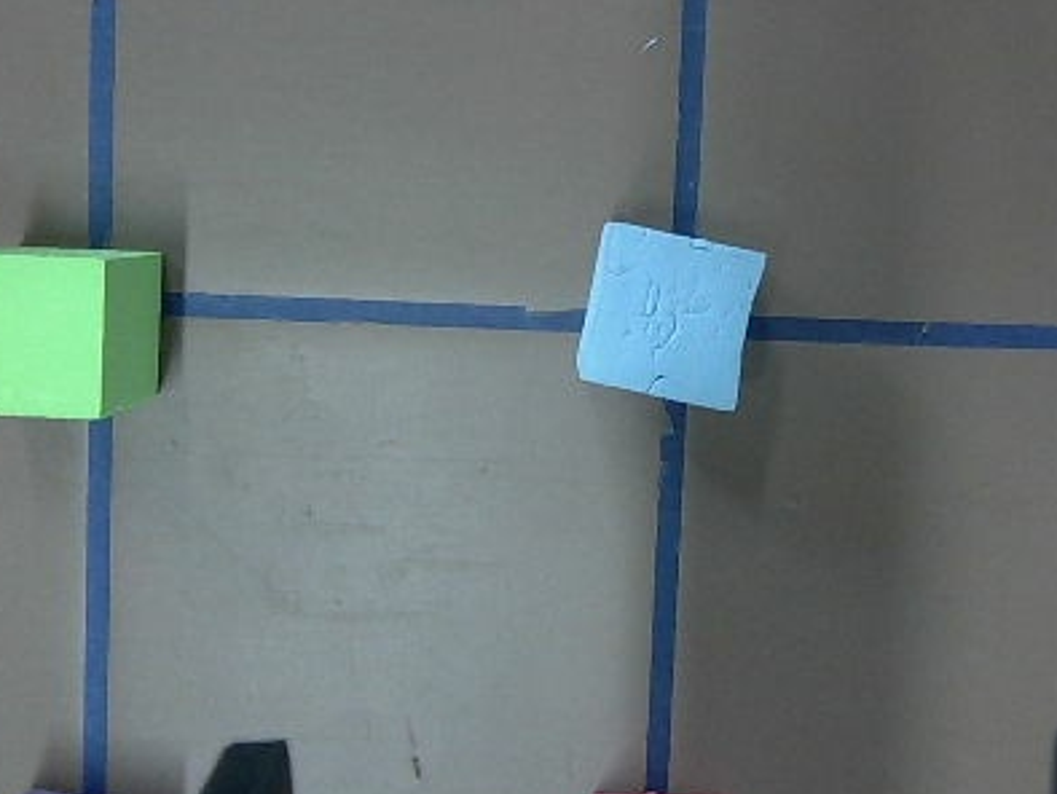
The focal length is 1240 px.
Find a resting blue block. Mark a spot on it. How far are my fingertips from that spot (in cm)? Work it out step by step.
Where the fingertips would meet: at (664, 760), depth ≈ 16.0 cm
Resting blue block: at (672, 296), depth ≈ 46.1 cm
Forward = object depth - fingertip depth = 46.1 - 16.0 = 30.1 cm
Right of the fingertips ≈ 2.5 cm
Down from the fingertips ≈ -6.3 cm
Total distance = √(forward² + right² + down²) = √(30.1² + 2.5² + (-6.3)²) = 30.9 cm
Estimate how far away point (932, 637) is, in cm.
52.4
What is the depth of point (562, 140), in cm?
51.2
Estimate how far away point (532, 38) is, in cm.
50.9
